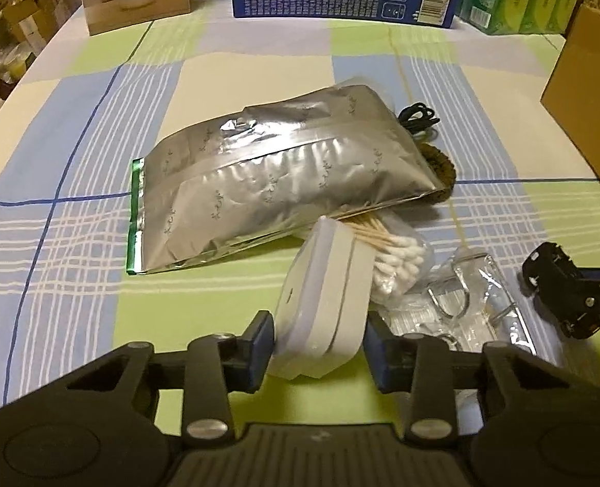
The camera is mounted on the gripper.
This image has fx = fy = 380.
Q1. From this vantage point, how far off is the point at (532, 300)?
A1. Its depth is about 21.4 cm.

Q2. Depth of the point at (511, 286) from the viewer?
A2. About 22.0 cm from the camera.

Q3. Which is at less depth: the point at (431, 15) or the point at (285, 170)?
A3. I'd say the point at (285, 170).

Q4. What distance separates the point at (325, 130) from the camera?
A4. The depth is 21.2 cm.

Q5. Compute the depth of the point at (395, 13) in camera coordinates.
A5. Approximately 40.2 cm.

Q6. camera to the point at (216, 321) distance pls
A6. Roughly 20.2 cm from the viewpoint.

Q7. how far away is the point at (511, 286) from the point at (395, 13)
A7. Around 36.2 cm.

